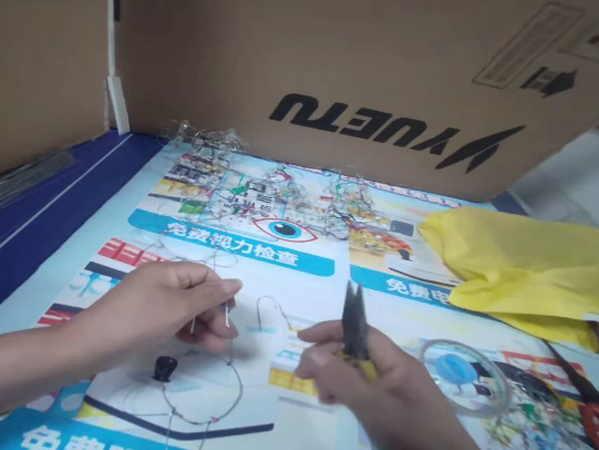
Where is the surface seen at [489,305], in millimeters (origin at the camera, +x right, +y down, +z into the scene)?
(198, 117, 432)

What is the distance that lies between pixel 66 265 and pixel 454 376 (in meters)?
0.383

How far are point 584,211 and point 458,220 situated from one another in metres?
0.375

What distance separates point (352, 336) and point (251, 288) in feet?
0.472

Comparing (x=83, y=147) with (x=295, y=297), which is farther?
(x=83, y=147)

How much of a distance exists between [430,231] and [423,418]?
1.247 ft

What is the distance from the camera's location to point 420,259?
0.505 metres

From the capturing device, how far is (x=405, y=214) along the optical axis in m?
0.596

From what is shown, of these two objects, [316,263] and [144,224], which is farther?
[316,263]

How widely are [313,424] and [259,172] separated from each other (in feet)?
1.368

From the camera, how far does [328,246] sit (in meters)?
0.455

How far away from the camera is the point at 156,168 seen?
1.528ft

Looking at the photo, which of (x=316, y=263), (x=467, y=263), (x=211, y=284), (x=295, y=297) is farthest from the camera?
(x=467, y=263)

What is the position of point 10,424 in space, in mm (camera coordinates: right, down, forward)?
(-182, 171, 184)

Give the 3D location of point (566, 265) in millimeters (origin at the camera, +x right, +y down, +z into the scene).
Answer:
(287, 60, 467)

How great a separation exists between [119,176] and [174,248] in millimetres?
177

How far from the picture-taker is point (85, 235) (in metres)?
0.327

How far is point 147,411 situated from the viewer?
223 millimetres

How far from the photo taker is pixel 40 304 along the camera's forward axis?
0.819ft

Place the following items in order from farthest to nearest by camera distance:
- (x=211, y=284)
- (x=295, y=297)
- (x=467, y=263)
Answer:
(x=467, y=263) > (x=295, y=297) > (x=211, y=284)

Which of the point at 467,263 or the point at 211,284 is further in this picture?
the point at 467,263

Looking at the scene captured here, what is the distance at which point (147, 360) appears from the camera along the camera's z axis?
0.828ft

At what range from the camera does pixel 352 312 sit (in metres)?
0.232
